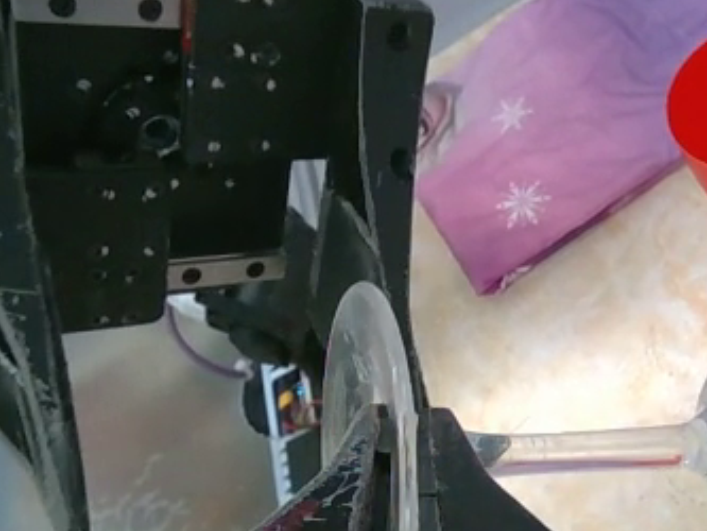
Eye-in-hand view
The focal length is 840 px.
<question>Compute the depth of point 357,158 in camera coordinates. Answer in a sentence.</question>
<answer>Point 357,158 has a depth from the camera of 21.4 centimeters.</answer>
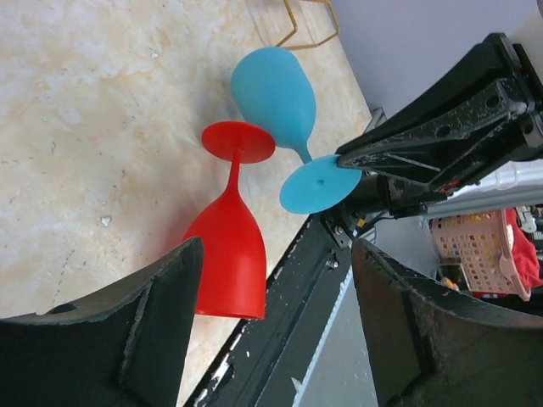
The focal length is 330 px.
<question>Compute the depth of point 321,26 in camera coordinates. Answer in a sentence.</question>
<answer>Point 321,26 has a depth from the camera of 60.9 centimeters.</answer>
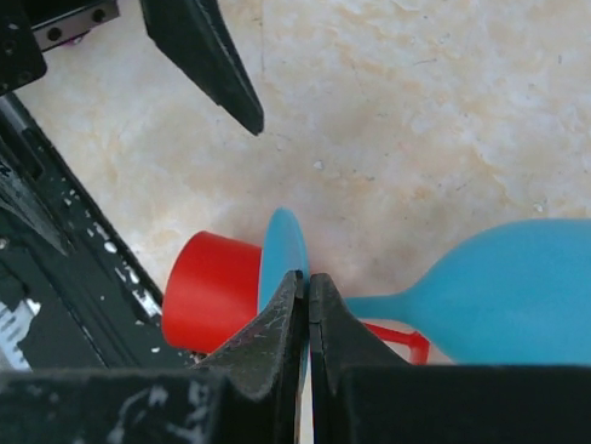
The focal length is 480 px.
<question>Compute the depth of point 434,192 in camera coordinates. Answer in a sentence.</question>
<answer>Point 434,192 has a depth from the camera of 35.9 centimeters.</answer>
